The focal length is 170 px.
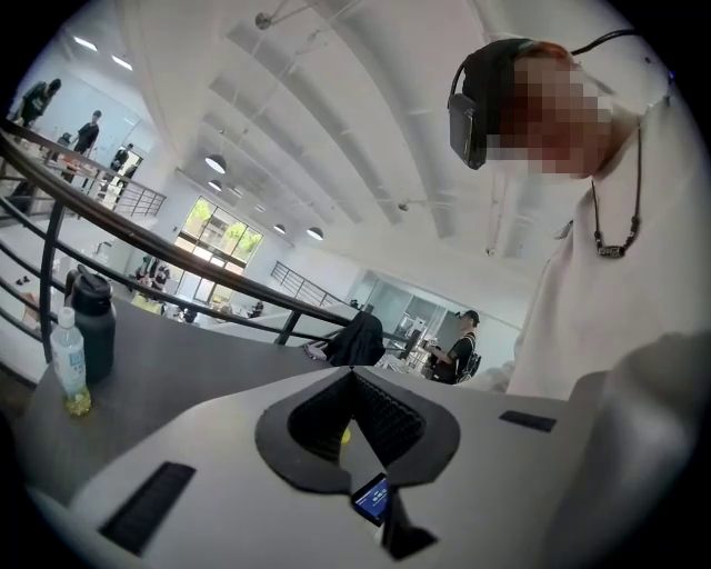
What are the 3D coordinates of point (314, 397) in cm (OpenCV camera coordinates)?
(-1.8, 5.0, 6.5)

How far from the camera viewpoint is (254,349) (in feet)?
2.26

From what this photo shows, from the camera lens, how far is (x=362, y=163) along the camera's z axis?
2.75m

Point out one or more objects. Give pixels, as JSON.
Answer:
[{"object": "dark flask", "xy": [96, 322]}]

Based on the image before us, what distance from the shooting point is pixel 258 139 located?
2.59m

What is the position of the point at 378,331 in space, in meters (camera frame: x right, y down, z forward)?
(0.192, 0.407, 1.392)

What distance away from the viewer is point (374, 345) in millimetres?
1350

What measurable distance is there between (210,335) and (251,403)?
77.9 centimetres

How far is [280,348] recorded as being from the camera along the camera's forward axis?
33.25 inches

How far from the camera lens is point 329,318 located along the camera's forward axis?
4.027 ft

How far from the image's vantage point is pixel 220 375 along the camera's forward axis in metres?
0.42

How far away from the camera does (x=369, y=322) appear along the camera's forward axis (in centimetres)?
133.4

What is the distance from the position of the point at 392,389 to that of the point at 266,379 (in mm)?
675
